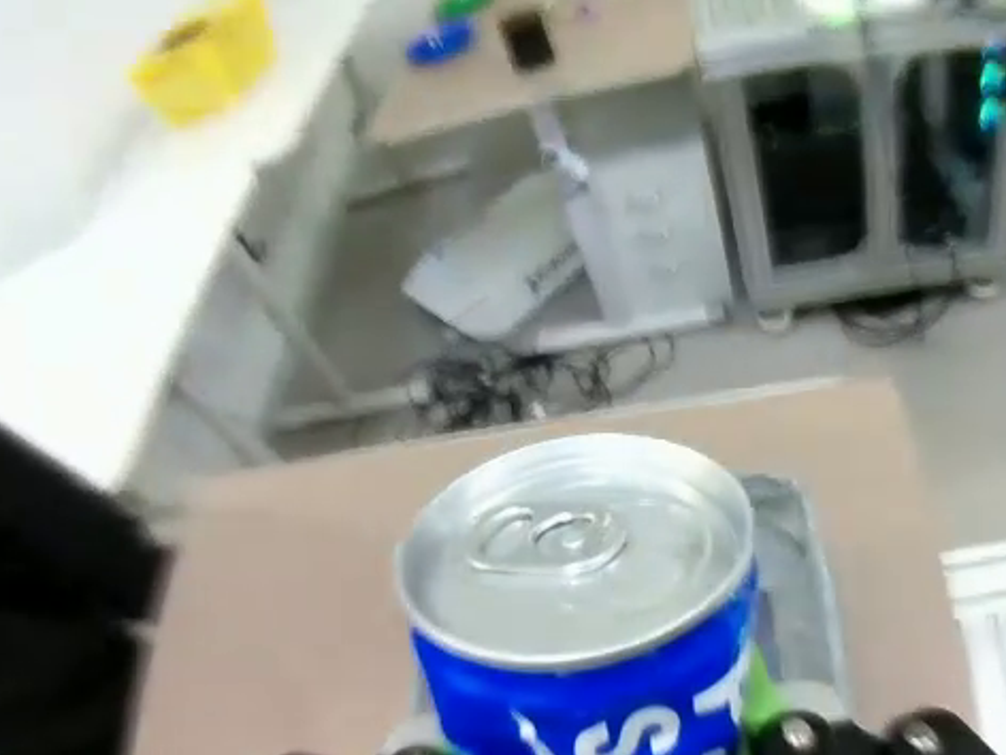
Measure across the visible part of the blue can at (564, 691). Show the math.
Physical size ≈ 4.6 cm
Edge pixels: (434, 716), (751, 656)
Apparent size = √((751 - 434)² + (716 - 656)²) = 323 px
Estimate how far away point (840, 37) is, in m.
1.121
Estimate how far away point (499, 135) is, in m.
2.596
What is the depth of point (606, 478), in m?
0.123
